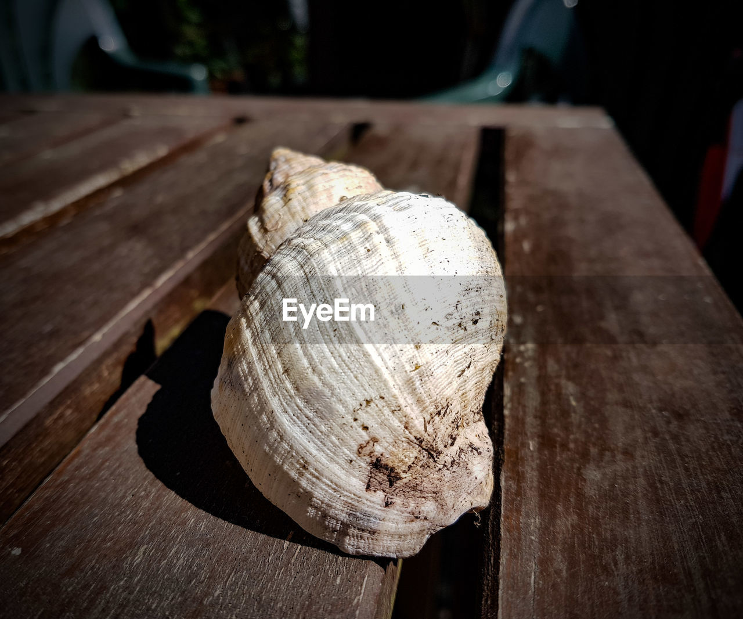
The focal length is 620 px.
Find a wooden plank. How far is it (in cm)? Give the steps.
Pixel: (421, 157)
Edge pixels: (353, 148), (474, 166)
Size in pixels = √((474 − 353)² + (166 − 148)²) = 122 px
Real size ≈ 5.1 cm
Depth = focal length × real size ÷ size in pixels = 620 × 5.1 ÷ 122 = 25.9 cm
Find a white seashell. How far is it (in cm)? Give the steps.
Pixel: (369, 379)
Edge pixels: (342, 549), (399, 194)
Size in pixels = √((399 − 342)² + (549 − 194)²) = 360 px
Real size ≈ 6.0 cm
Depth = focal length × real size ÷ size in pixels = 620 × 6.0 ÷ 360 = 10.3 cm
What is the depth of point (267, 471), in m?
0.105
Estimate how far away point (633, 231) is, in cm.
19.8
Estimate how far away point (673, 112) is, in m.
0.361
